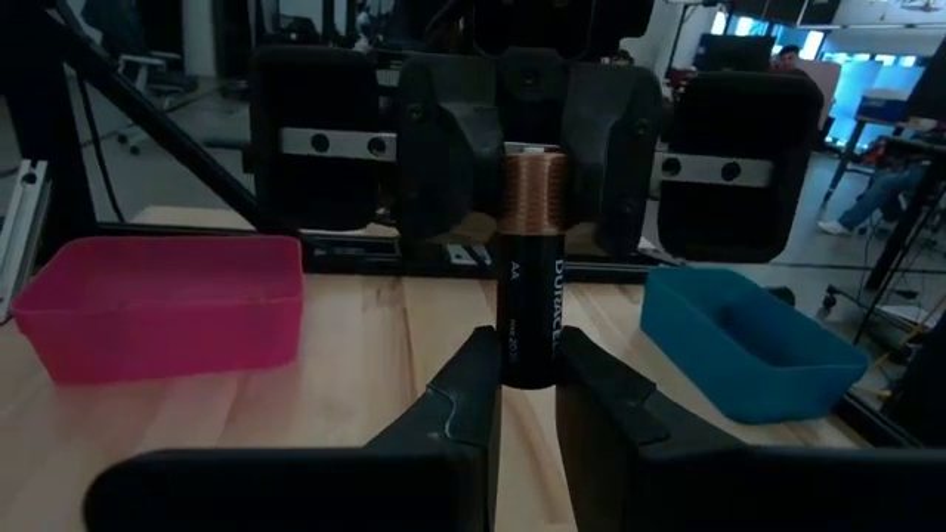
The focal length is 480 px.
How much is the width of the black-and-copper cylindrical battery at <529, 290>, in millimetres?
It measures about 14 mm.
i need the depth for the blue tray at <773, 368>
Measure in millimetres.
376 mm, roughly.
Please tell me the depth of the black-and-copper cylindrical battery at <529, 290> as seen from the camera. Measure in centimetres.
Roughly 9.8 cm.
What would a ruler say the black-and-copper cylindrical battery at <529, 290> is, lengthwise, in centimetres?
My estimate is 4.9 cm.
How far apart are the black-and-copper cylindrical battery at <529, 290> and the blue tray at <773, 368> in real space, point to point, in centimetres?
approx 36.5 cm
